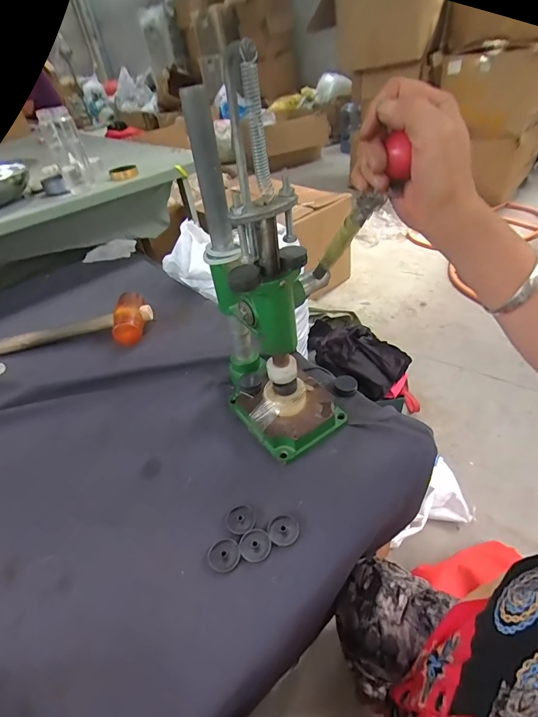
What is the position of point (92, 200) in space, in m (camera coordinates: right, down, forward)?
(-0.401, -0.357, 0.844)

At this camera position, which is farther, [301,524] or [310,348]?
[310,348]

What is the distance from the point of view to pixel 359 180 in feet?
1.066

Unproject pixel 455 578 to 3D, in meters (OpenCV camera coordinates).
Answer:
(0.344, 0.406, 0.683)

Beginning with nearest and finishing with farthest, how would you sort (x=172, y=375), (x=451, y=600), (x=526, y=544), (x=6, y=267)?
(x=451, y=600) → (x=172, y=375) → (x=526, y=544) → (x=6, y=267)

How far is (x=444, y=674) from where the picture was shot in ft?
1.034

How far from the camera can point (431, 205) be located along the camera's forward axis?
0.289 m

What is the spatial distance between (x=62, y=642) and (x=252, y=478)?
240 millimetres

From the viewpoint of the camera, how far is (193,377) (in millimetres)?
612

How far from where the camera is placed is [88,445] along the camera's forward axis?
524 millimetres

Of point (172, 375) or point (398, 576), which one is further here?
point (172, 375)

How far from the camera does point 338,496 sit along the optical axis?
1.396 feet

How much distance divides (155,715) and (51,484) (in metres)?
0.295

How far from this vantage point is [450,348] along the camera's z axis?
4.504 ft

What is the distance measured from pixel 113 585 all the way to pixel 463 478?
83.5cm

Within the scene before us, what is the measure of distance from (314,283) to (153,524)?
347 millimetres

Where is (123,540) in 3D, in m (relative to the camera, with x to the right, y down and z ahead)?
(-0.167, 0.209, 0.423)

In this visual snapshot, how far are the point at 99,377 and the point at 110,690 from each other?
16.72 inches

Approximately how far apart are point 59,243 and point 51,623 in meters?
0.932

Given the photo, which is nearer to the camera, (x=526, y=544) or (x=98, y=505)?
(x=98, y=505)

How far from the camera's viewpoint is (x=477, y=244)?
315 mm

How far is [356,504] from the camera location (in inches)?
16.55

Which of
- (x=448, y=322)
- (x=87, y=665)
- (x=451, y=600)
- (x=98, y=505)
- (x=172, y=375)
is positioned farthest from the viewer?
(x=448, y=322)
